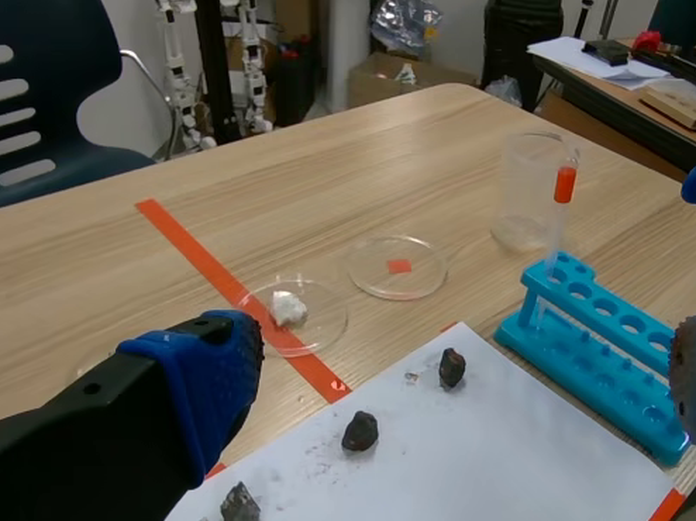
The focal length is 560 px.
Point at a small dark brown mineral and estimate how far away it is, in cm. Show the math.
Pixel: (359, 438)
Edges: (356, 451), (367, 413)
Span in the image = sqrt((367 - 356)**2 + (451 - 413)**2) = 40 px
True span ~ 2.6 cm
Depth = focal length * true span / span in the image = 560 * 2.6 / 40 = 36.4 cm
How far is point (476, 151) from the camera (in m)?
0.707
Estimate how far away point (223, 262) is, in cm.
49.7
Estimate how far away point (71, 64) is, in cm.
106.5
